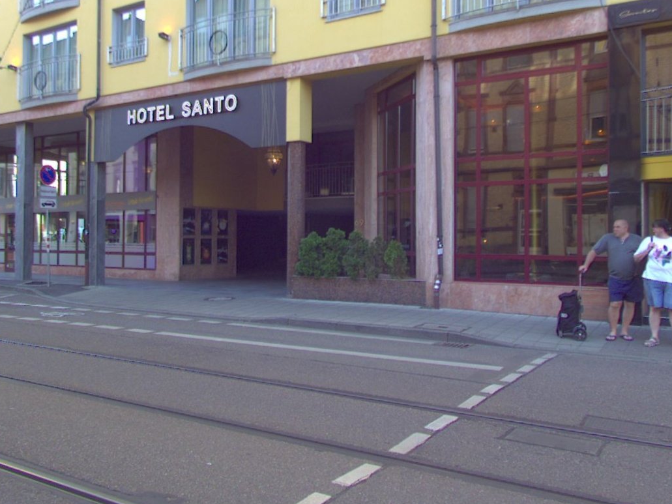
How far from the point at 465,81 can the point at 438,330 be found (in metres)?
5.06

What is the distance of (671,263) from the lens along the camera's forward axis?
30.8 ft

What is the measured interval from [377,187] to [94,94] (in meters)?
8.55

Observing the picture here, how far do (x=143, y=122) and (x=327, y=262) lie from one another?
6.70m

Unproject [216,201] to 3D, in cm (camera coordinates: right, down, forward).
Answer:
(-406, -167, 2182)

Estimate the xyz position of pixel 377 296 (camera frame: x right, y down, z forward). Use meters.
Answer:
(0.84, 0.89, 13.65)

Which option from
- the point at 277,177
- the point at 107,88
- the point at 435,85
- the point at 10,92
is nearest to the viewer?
the point at 435,85

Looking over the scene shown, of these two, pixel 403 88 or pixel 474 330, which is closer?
pixel 474 330

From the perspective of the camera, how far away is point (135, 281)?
21185mm

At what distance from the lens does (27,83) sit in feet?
64.0

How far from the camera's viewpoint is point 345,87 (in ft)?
52.4

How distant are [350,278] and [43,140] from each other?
15.9 metres

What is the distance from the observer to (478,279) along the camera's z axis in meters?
12.7

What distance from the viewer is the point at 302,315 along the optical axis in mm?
12314

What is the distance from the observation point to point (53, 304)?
49.9 ft

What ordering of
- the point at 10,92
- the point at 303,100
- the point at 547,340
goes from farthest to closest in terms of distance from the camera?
the point at 10,92 → the point at 303,100 → the point at 547,340

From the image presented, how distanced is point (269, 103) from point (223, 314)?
5.00 meters

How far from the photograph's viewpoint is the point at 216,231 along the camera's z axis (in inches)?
859

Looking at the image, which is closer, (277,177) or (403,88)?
(403,88)

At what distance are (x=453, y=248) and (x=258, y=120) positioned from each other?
18.1ft

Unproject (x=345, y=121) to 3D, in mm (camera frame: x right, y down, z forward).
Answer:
(265, -4013, 20517)

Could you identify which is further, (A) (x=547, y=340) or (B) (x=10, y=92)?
(B) (x=10, y=92)

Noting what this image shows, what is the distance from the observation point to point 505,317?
12.0 m
